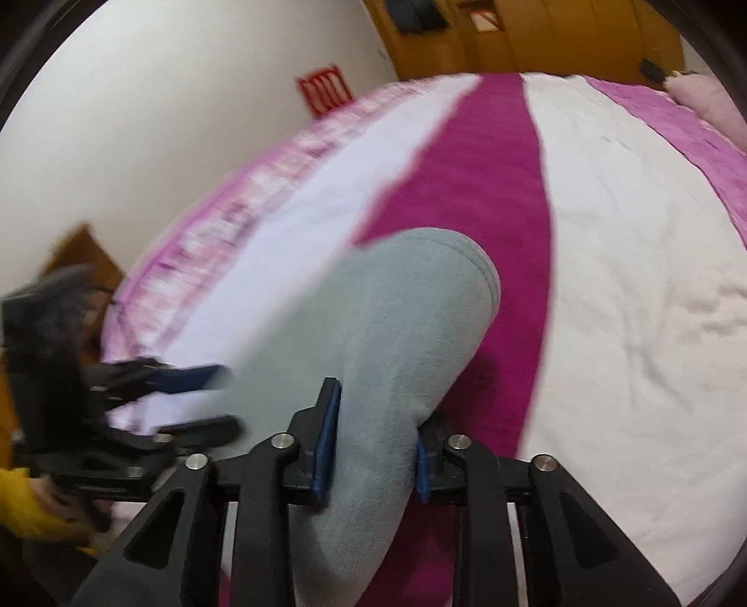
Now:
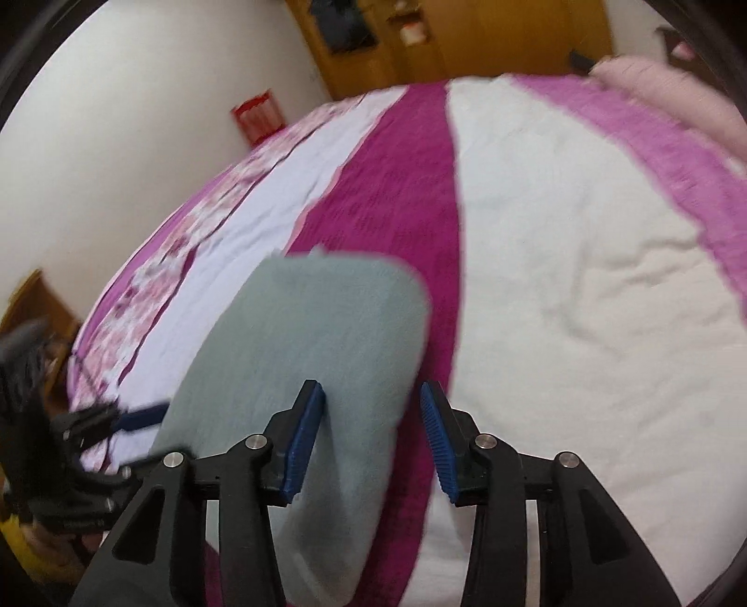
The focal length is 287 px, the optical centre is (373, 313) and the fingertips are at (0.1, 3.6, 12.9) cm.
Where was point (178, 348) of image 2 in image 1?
[229, 317]
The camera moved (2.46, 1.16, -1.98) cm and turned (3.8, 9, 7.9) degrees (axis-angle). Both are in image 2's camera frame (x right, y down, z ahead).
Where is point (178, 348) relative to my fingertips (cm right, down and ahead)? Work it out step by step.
In image 1: (229, 317)
Lens distortion: too large to triangulate
Depth by eye: about 26.0 cm
Right of the camera: about -21.3 cm
Down from the camera: about 3.9 cm
From the fingertips = (right, down, depth) - fingertips = (-21.3, 3.9, 26.0) - (0.1, 3.6, 12.9) = (-21.4, 0.3, 13.1) cm
Between the fingers? no
